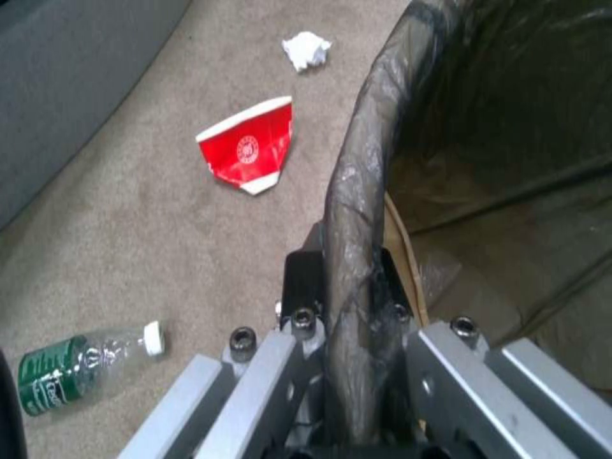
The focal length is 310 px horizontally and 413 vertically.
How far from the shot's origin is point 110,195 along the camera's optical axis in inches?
20.97

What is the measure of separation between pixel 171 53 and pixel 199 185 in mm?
302

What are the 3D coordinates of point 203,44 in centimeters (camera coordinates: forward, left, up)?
(70.0, 23.4, 32.3)

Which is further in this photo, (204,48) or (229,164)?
(204,48)

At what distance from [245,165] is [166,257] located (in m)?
0.167

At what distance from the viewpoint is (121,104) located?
2.031ft

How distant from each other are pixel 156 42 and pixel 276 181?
1.270 feet

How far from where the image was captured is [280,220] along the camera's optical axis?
50.9 centimetres

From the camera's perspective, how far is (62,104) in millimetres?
500

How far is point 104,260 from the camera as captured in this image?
0.483m

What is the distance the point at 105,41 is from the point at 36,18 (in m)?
0.117

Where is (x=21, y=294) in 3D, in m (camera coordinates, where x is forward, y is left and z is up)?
(0.455, 0.424, -0.067)

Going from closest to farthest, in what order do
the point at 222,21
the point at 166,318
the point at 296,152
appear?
the point at 166,318
the point at 296,152
the point at 222,21

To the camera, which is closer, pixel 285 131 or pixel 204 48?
pixel 285 131

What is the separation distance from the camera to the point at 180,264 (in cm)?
48.0

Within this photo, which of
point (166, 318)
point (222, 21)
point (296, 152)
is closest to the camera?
point (166, 318)

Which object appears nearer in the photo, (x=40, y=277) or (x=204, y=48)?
(x=40, y=277)

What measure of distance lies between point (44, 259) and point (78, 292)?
0.079m

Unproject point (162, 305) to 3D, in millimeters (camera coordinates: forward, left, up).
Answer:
(455, 211, -79)

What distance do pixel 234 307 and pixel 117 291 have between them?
7.10 inches

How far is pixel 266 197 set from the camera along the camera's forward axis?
0.527m

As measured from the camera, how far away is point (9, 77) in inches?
16.47

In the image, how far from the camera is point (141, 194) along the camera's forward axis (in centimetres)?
53.5
